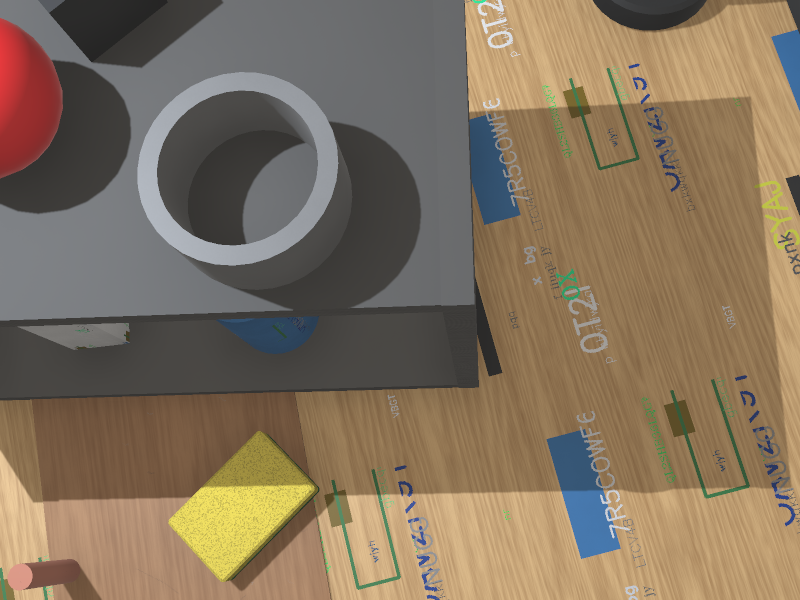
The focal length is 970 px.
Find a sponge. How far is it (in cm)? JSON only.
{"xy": [243, 506], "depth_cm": 74.0}
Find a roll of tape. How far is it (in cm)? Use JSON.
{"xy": [216, 124], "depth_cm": 48.5}
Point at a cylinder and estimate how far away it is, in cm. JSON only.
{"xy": [43, 574], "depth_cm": 70.3}
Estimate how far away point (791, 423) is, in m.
0.75
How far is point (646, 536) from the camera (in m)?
0.74
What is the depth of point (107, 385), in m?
0.78
